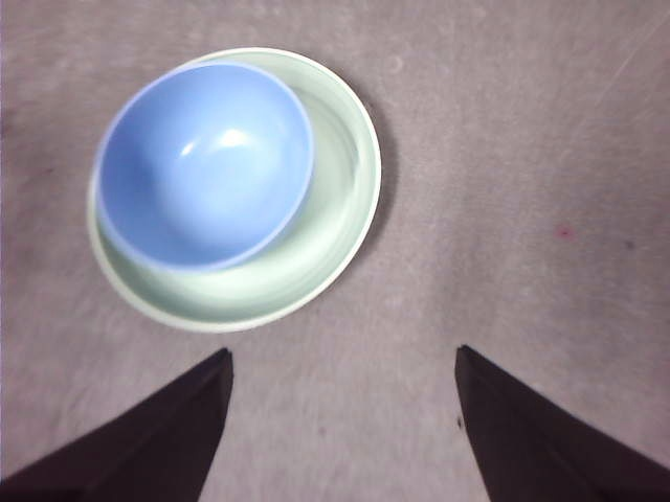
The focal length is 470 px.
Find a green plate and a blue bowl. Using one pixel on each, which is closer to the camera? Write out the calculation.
Green plate: at (243, 297), depth: about 31.1 cm
Blue bowl: at (205, 161), depth: about 34.6 cm
Depths: 31.1 < 34.6
Closer to the camera: green plate
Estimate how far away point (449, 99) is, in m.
0.336
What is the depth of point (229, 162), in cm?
34.4
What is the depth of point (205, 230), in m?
0.329
